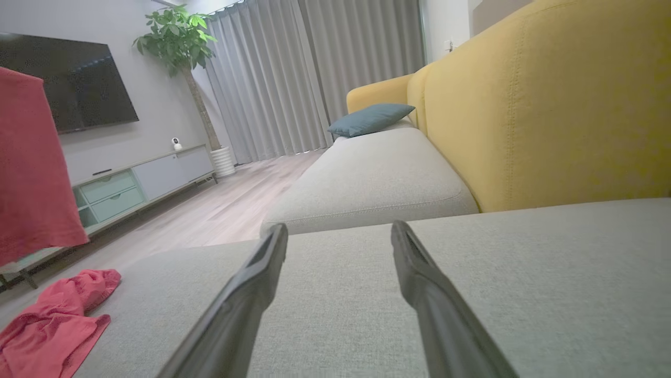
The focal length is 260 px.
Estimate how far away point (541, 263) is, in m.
0.260
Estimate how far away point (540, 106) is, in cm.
41.2
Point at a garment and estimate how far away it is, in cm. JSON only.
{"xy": [50, 336], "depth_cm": 32.4}
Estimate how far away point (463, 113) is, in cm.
65.0
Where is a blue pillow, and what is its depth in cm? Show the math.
Location: (367, 121)
Edge pixels: (335, 133), (408, 105)
Apparent size = √((408 - 335)² + (133 - 105)²) = 78 px
Actual size ≈ 51.3 cm
Depth = focal length × actual size / apparent size = 260 × 51.3 / 78 = 171.0 cm
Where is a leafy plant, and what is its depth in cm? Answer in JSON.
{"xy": [175, 41], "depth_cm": 277.3}
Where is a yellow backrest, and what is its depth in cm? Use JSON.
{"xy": [548, 92], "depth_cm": 40.0}
